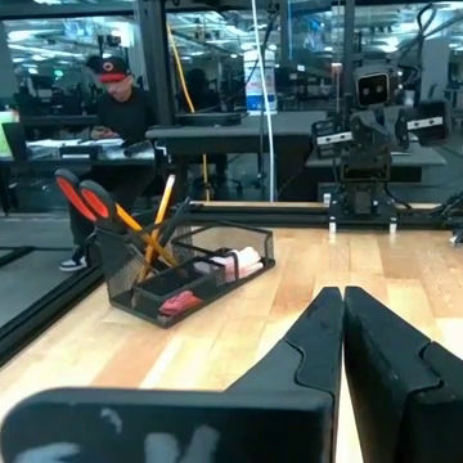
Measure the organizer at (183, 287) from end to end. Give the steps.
Physical span ≈ 22.8 cm
Opposite edges: (106, 280), (275, 264)
Span in pixels = √((275 - 106)² + (280 - 264)²) = 170 px
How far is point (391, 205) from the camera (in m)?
0.758
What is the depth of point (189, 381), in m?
0.375
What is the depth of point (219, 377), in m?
0.378
